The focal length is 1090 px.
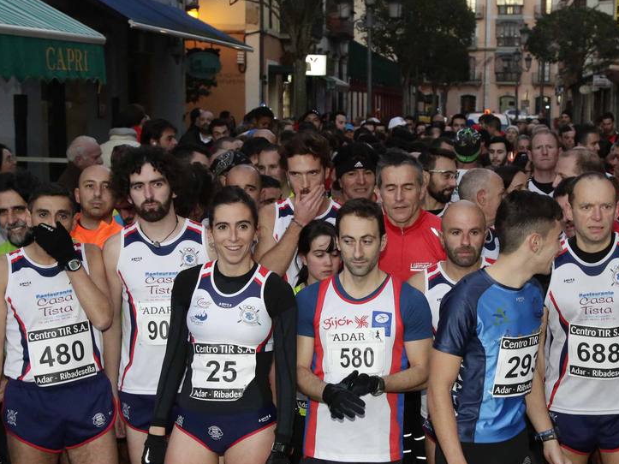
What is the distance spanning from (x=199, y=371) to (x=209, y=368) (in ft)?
0.16

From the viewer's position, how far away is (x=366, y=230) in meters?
4.91

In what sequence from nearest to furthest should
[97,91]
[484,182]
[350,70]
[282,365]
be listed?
[282,365], [484,182], [97,91], [350,70]

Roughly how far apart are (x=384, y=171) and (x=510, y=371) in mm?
1946

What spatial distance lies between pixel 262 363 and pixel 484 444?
1.09 meters

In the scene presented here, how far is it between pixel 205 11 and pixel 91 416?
101 ft

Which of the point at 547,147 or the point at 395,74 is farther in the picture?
the point at 395,74

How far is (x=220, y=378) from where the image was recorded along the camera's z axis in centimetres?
493

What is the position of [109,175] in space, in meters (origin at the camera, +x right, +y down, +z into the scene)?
(-1.12, -0.31, 6.28)

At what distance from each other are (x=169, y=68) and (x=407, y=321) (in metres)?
22.3

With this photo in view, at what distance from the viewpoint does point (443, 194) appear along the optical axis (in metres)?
7.24

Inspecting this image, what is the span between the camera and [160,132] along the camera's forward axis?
1053cm

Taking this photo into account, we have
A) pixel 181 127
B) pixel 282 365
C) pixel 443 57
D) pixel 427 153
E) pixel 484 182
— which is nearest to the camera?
pixel 282 365

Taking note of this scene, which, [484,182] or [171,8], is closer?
[484,182]

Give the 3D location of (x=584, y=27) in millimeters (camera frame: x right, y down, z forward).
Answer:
(13765, -10247, 54360)

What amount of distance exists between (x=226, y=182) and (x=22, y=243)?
181 centimetres

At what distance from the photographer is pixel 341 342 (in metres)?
5.01

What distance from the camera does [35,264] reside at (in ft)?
17.4

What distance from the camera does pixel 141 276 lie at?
217 inches

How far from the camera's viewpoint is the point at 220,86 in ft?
111

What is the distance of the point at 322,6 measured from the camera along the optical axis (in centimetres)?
3445

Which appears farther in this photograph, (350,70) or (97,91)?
(350,70)

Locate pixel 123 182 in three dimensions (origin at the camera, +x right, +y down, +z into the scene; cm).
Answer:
(-98, -26, 594)
